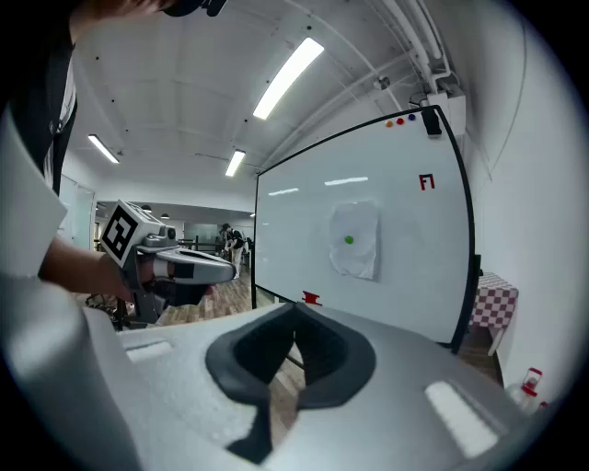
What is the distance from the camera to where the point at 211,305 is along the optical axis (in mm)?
2035

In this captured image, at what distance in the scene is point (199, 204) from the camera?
12.440 feet

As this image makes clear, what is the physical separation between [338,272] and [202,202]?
4631 millimetres

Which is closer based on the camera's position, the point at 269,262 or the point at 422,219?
the point at 422,219

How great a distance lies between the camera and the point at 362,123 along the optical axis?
51.3 centimetres

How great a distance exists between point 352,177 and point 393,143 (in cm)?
22.1

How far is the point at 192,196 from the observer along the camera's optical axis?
3.629 metres

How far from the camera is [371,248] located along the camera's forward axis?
0.473 metres

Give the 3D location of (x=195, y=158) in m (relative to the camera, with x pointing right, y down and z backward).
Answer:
(-2.995, -2.278, -3.351)

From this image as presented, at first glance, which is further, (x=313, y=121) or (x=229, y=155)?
(x=229, y=155)

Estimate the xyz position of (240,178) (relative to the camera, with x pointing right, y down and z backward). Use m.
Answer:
(-1.833, -1.864, -4.320)

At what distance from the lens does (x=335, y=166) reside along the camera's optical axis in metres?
0.615

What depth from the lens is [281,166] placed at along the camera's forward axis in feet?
2.937

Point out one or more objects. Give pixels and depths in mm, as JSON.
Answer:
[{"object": "paper", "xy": [355, 239], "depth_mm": 532}]

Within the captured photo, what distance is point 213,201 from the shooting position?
402.1 cm

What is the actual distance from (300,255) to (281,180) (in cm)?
50.4

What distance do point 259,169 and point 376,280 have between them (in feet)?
16.111

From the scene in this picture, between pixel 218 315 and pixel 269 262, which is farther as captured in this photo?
pixel 218 315
